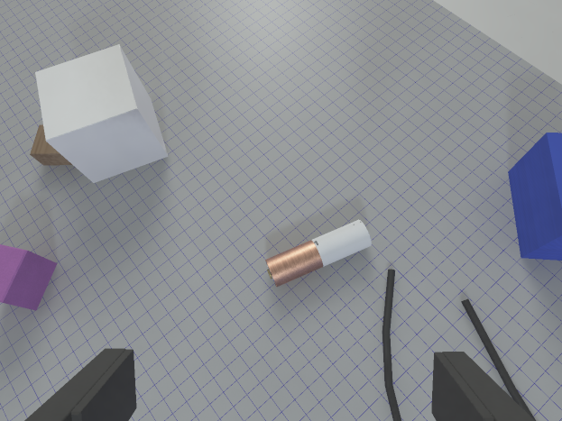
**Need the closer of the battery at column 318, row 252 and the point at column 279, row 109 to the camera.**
battery at column 318, row 252

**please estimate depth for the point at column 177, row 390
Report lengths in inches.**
9.1

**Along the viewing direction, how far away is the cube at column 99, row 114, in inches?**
9.4

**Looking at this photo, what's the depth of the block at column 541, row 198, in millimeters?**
227

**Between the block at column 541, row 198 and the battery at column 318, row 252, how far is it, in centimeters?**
13.1

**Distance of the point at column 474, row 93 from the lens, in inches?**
11.6

